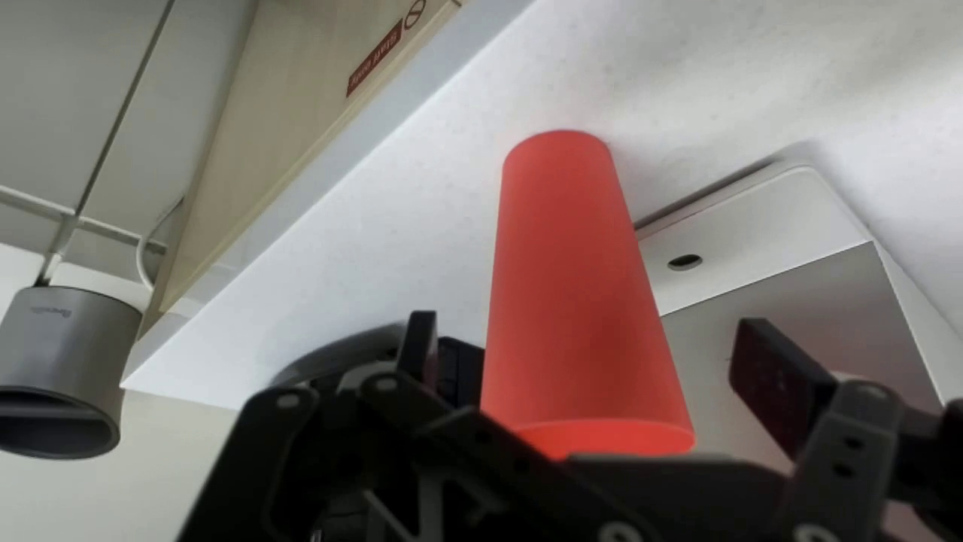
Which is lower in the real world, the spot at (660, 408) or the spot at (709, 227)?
spot at (709, 227)

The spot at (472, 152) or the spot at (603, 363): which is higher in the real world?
spot at (603, 363)

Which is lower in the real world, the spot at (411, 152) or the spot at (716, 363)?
spot at (411, 152)

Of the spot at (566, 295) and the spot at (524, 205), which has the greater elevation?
spot at (566, 295)

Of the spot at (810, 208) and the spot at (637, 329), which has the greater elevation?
spot at (637, 329)

